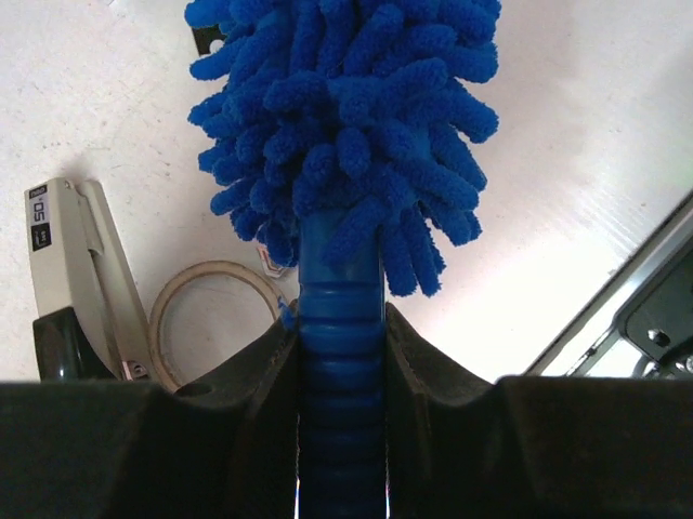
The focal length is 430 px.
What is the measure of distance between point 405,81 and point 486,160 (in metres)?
0.15

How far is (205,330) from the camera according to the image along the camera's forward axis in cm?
26.6

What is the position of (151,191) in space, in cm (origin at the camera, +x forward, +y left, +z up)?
(27.2, 12.6, 4.3)

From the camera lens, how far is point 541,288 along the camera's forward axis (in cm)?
23.1

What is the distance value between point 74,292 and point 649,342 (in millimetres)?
306

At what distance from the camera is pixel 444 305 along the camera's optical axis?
240mm

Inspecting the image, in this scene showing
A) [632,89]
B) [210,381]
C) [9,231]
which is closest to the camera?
[210,381]

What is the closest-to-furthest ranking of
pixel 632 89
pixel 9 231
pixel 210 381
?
pixel 210 381 → pixel 632 89 → pixel 9 231

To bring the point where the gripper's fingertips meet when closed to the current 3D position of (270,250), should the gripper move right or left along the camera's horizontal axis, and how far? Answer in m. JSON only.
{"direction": "left", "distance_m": 0.021}

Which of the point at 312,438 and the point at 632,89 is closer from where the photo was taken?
the point at 312,438

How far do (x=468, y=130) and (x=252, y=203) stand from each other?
6.1cm

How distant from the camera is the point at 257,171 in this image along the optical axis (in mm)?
117

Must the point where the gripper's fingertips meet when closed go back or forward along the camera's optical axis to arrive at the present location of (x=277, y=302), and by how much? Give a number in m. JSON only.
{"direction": "forward", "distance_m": 0.102}

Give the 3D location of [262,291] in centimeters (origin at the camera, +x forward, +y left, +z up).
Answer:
(25.2, 5.0, -1.9)

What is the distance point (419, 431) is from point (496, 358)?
0.19 meters

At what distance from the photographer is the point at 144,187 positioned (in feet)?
0.90

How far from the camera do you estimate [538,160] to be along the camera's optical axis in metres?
0.23

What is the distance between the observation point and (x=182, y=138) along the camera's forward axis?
0.27m

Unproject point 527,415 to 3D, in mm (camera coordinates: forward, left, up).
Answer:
(34, -15, -13)

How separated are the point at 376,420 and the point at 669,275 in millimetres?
188

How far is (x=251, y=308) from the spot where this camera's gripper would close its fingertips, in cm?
12.5

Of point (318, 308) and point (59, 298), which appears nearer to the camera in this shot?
point (318, 308)

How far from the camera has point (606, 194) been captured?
8.86 inches

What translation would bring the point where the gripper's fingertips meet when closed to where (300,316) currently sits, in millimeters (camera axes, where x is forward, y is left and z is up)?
(-31, 11, 2)

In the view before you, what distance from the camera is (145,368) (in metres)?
0.27

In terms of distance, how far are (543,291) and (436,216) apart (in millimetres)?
142

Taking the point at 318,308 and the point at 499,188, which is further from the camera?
the point at 499,188
